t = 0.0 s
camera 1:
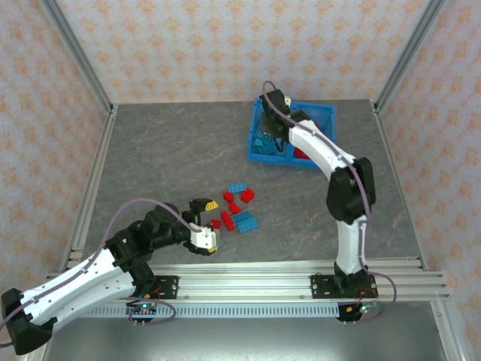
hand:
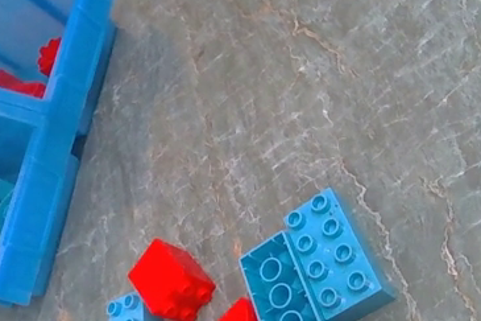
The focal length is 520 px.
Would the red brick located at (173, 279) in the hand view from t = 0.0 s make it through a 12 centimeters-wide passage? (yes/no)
yes

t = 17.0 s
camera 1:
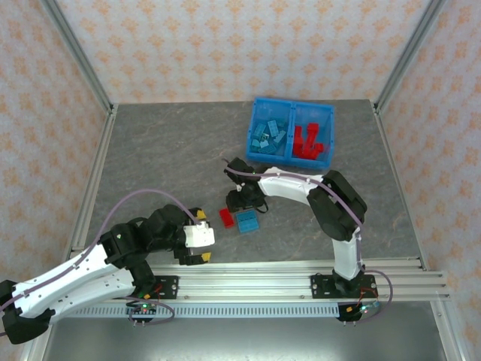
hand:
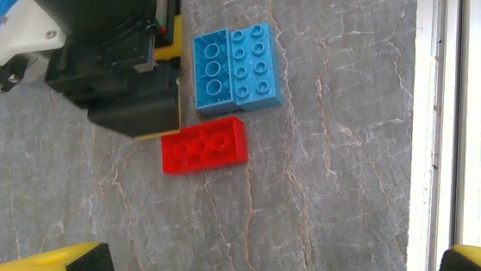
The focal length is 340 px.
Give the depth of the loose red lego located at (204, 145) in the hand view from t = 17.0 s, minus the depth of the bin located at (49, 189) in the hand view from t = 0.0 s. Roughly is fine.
-18 centimeters

